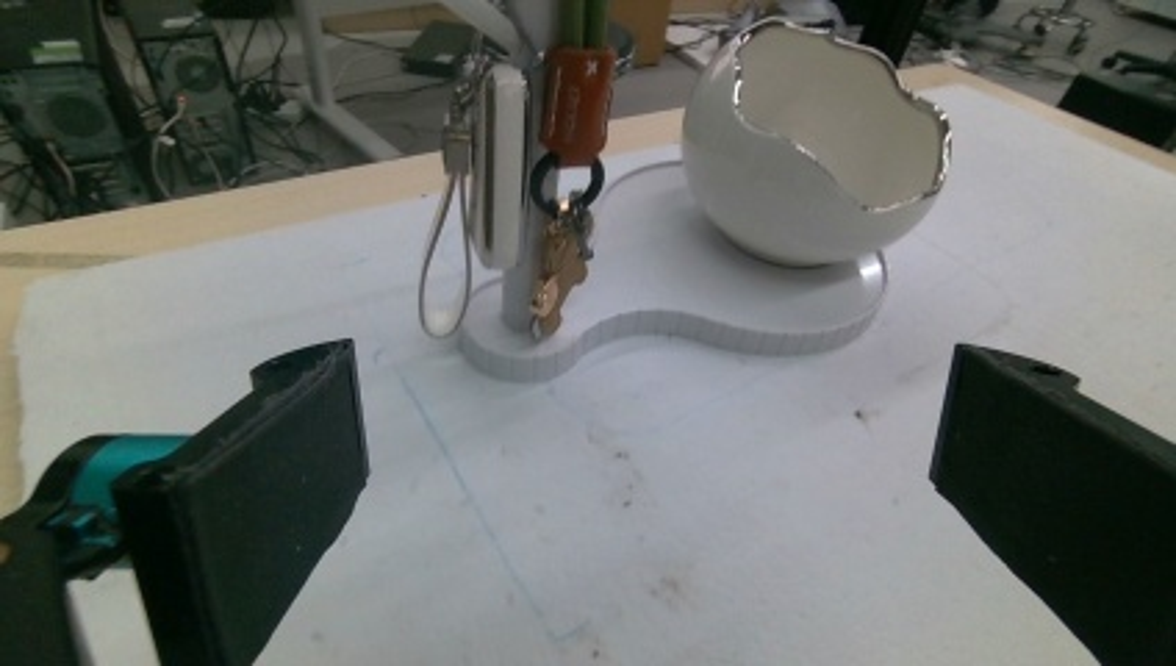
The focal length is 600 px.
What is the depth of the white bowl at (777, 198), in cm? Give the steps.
Real span ≈ 12.6 cm
Edges: (713, 59), (900, 237)
Apparent span = √((900 − 713)² + (237 − 59)²) = 258 px
Distance from the camera = focal length × real span ÷ apparent span = 600 × 12.6 ÷ 258 = 29.3 cm
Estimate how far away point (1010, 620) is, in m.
0.212
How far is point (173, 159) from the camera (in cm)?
140.0
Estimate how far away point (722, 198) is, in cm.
29.9
